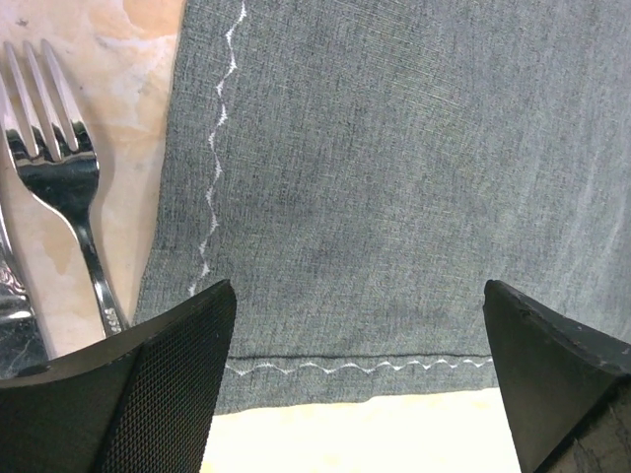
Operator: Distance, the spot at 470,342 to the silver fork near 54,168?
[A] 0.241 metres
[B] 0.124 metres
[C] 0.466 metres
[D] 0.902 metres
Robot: A
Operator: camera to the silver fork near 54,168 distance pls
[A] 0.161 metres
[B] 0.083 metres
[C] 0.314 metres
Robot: A
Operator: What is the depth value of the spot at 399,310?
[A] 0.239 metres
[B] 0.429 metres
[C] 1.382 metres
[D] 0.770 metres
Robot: A
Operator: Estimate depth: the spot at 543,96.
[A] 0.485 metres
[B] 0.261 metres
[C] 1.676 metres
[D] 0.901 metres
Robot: B
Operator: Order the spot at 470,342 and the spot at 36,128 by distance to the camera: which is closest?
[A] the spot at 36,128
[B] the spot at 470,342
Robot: A
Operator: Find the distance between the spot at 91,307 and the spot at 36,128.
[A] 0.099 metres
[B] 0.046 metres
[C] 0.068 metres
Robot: C
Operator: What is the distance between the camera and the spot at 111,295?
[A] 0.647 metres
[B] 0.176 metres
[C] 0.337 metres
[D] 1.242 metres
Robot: B
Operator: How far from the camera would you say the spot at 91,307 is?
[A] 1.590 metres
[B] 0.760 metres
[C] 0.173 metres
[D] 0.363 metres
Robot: C
